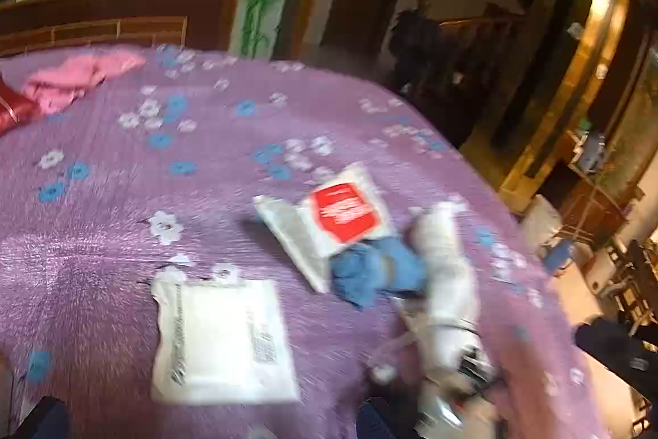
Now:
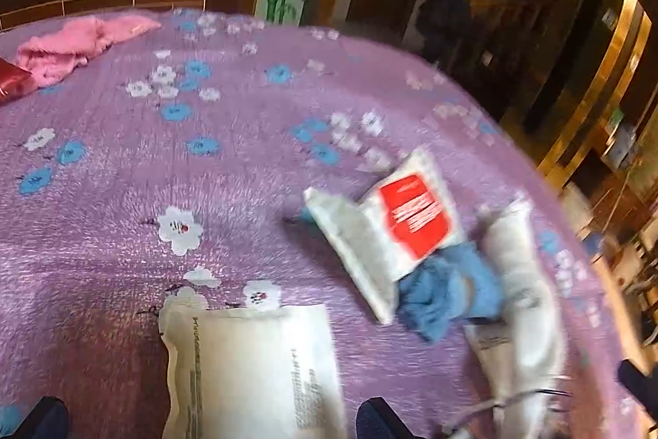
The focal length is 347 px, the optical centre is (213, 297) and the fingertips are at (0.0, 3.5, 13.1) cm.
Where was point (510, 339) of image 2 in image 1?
[429, 306]
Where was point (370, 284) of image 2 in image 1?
[307, 263]
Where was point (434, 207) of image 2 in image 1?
[363, 208]
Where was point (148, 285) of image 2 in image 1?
[143, 265]
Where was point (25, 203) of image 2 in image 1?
[45, 207]
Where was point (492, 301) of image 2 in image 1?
[414, 277]
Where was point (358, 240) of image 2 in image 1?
[295, 231]
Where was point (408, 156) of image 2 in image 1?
[344, 169]
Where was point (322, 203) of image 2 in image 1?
[268, 206]
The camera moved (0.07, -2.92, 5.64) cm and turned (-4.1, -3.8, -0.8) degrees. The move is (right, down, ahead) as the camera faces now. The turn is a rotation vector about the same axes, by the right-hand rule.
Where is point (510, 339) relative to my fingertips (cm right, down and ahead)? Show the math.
In image 1: (429, 306)
Lens distortion: too large to triangulate
Depth by eye ~ 14.4 cm
Right of the camera ~ 17.1 cm
Down from the camera ~ 2.4 cm
From the fingertips = (right, down, depth) - fingertips = (17.1, 2.4, 14.4) - (0.0, 3.5, 13.1) = (17.1, -1.1, 1.3) cm
Would the fingertips close on that exact spot? no
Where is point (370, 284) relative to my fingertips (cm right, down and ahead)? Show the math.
In image 1: (307, 263)
Lens distortion: small
With the camera's turn undone = (307, 263) rotated by (4.1, 3.8, 0.8) degrees = (334, 238)
Shift in y = 238 - 284 = -46 px
Pixels from centre = 238 - 297 = -59 px
Depth = (focal length * move down - pixels from centre * move ahead) / shift = (347 * (-2.92) - (-59) * 5.64) / (-46) = (-1013.24 - (-332.76)) / (-46) = -680.48 / (-46) = 14.8 cm
Right of the camera ~ 7.2 cm
Down from the camera ~ -0.6 cm
From the fingertips = (right, down, depth) - fingertips = (7.2, -0.6, 14.8) - (0.0, 3.5, 13.1) = (7.2, -4.1, 1.7) cm
Would the fingertips close on that exact spot? no
